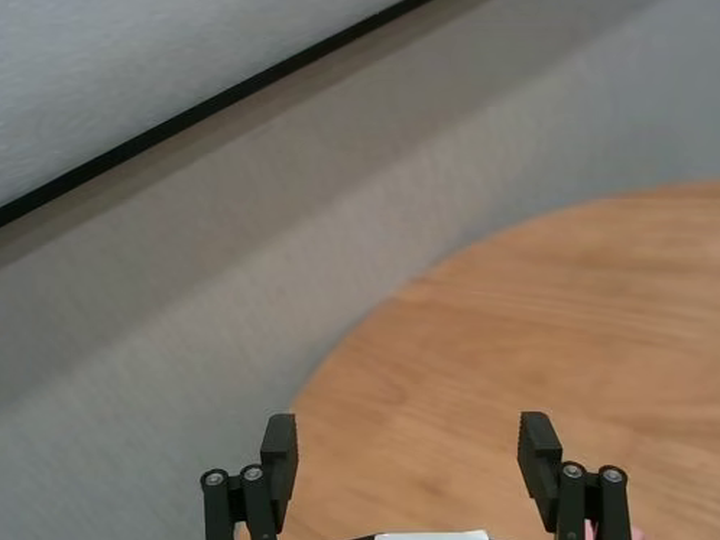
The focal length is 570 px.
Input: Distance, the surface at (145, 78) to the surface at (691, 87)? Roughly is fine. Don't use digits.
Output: seventy-one centimetres
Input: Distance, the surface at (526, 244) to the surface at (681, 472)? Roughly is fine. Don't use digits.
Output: twenty-eight centimetres
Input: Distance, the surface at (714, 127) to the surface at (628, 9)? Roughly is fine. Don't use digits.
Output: twenty-seven centimetres
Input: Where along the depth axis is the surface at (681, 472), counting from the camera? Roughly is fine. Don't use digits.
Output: thirty-one centimetres
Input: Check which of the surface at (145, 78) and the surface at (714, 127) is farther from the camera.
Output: the surface at (714, 127)
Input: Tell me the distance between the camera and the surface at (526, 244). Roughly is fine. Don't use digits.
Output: fifty-five centimetres
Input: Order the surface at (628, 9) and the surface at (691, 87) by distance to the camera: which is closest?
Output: the surface at (628, 9)
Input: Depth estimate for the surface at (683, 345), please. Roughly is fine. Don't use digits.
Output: thirty-eight centimetres
